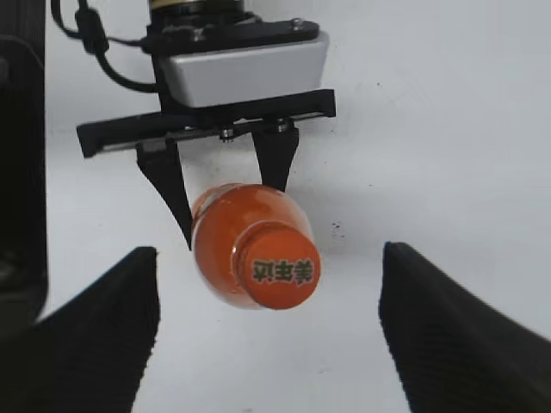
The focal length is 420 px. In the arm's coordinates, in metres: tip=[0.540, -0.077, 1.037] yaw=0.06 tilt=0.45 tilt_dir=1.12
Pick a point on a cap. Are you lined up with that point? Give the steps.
Cap: pixel (277, 266)
Going straight down, the gripper lands at: (250, 257)
Gap right in the image ~ 0.009 m
Gap up in the image ~ -0.004 m
Image right, in the arm's axes = (cos(yaw), sin(yaw)) = (cos(0.06), sin(0.06)) = (0.998, 0.060)
Image up, in the arm's axes = (-sin(yaw), cos(yaw)) = (-0.060, 0.998)
Move = gap right * image right + gap up * image up = 0.009 * (0.998, 0.060) + (-0.004) * (-0.060, 0.998) = (0.009, -0.003) m
New position = tip + move = (0.540, -0.077) + (0.009, -0.003) = (0.549, -0.080) m
Length of the move = sqrt(0.009**2 + (-0.003)**2) = 0.009 m
Lined up (within 0.02 m)? 0.009 < 0.02, so yes
